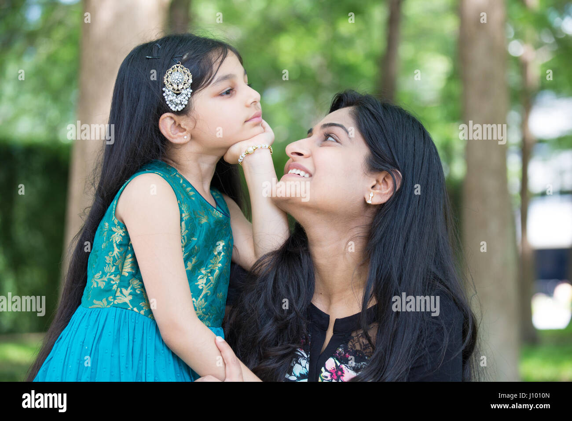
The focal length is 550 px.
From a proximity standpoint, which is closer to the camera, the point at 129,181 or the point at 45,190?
the point at 129,181

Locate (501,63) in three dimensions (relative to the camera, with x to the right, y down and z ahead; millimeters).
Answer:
(2266, -1546, 5738)

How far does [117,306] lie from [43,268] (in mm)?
7025

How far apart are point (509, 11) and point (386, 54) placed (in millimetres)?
2272

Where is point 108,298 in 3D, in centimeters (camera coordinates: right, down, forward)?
(-77, 38, 239)

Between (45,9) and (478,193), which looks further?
(45,9)

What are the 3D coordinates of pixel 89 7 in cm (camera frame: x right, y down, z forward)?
(-140, -144, 389)

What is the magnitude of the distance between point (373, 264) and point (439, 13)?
10571 millimetres

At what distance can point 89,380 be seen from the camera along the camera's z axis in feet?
7.41

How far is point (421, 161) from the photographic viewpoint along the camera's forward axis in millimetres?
2705

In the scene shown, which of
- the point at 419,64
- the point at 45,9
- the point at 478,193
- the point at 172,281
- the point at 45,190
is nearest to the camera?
the point at 172,281

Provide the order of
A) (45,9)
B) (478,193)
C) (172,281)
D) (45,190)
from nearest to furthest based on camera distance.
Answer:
1. (172,281)
2. (478,193)
3. (45,9)
4. (45,190)

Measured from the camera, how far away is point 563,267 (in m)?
30.1

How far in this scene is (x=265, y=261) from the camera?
9.27ft

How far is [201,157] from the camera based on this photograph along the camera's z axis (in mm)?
2688

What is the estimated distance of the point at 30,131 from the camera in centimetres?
1094

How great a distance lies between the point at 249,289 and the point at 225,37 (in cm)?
142

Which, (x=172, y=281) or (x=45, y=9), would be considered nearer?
(x=172, y=281)

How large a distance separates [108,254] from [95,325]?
1.00ft

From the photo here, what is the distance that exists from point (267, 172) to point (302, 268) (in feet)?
1.82

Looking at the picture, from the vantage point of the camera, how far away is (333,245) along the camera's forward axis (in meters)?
2.79

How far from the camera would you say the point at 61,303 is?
2.70 metres

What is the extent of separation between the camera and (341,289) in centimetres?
276
